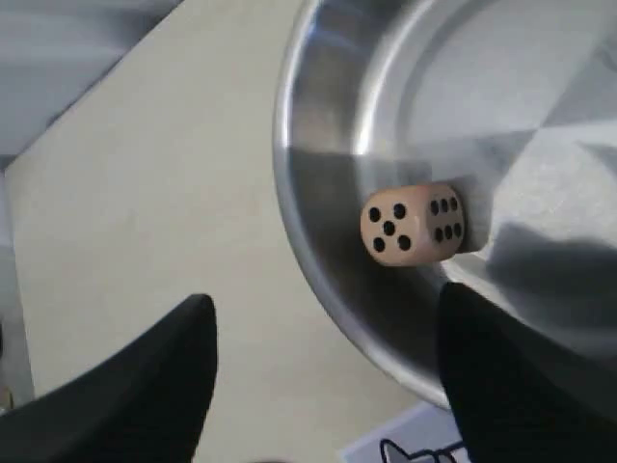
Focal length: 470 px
the surface at (91, 44) vs the surface at (225, 31), which is further away The surface at (91, 44)
Determine the additional camera distance of the surface at (110, 210) over the surface at (469, 55). 18.8cm
Check which of the surface at (469, 285) and the surface at (201, 414) is farther from the camera. The surface at (469, 285)
Measure how far the surface at (469, 55) and the surface at (225, 31) are from each other. 15.4cm
Depth to the surface at (427, 117), please. 19.6cm
How far from the surface at (91, 44) is the surface at (427, 117)? 25.7cm
